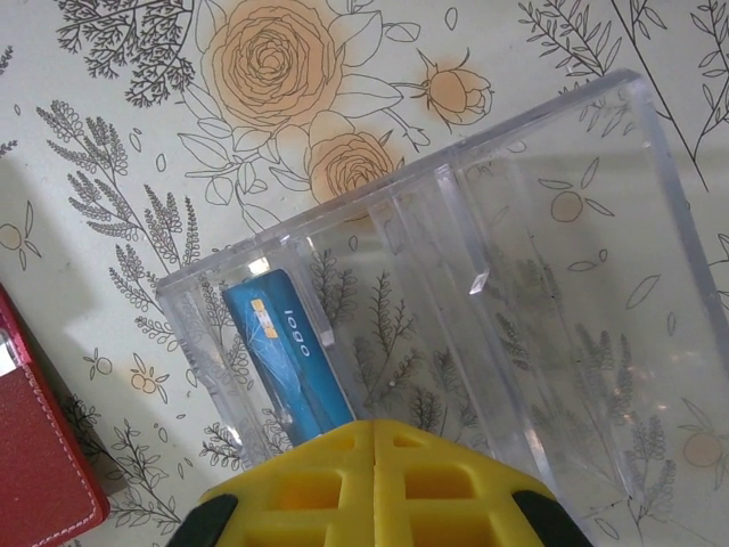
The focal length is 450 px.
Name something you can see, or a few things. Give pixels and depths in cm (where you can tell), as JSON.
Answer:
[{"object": "clear slotted tray", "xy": [571, 262]}, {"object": "blue card", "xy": [291, 365], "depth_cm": 10.0}]

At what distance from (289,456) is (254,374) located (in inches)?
2.99

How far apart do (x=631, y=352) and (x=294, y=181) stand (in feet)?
0.389

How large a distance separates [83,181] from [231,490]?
0.400ft

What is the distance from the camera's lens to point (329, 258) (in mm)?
140

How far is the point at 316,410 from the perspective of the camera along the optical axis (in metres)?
0.100

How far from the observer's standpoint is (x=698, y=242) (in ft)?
0.438

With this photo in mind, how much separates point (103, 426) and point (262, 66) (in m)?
0.132

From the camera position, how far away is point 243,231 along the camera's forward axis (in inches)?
5.55

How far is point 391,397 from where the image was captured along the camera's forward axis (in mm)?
145

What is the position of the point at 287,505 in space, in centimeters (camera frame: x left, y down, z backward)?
(1.2, 3.6, -6.8)

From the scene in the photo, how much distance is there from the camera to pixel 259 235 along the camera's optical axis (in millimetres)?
140

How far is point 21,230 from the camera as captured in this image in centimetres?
14.5

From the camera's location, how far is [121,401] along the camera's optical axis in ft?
0.495

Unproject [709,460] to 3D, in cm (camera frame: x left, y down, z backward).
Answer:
(-11.0, 6.1, -14.2)
